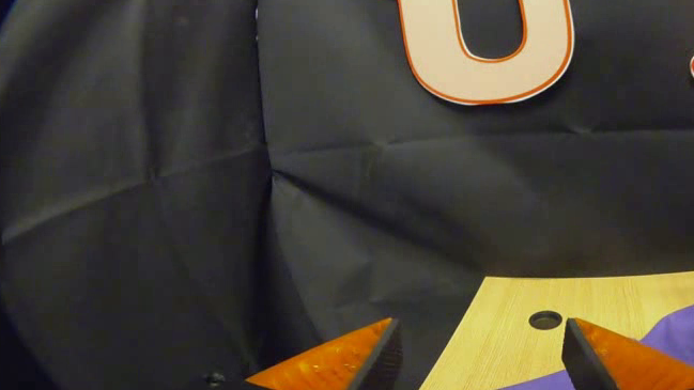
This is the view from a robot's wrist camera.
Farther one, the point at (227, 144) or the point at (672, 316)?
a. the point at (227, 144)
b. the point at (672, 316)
a

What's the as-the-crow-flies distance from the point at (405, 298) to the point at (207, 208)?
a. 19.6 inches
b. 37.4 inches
a

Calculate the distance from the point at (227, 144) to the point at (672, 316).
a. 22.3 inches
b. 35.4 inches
b

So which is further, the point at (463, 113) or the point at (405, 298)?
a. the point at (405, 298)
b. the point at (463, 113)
a

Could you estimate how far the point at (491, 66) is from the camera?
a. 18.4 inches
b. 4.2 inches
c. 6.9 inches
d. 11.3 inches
a

